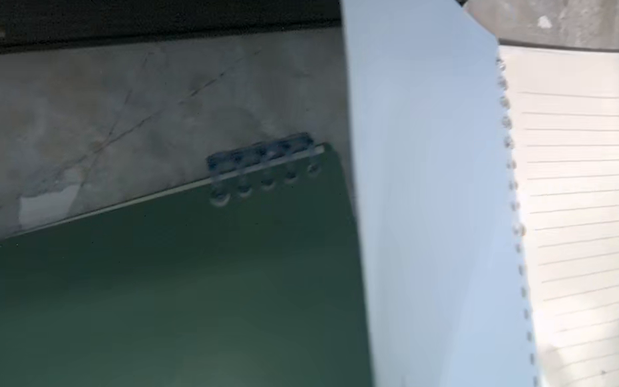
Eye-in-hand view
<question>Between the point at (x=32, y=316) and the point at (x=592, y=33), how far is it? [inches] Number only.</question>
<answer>11.5</answer>
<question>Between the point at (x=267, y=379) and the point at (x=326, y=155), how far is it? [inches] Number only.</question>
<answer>3.5</answer>
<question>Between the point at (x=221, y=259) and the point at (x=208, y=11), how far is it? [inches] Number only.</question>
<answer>3.5</answer>
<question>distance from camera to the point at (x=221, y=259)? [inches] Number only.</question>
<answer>7.5</answer>
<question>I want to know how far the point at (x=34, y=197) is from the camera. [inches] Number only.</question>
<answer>7.3</answer>
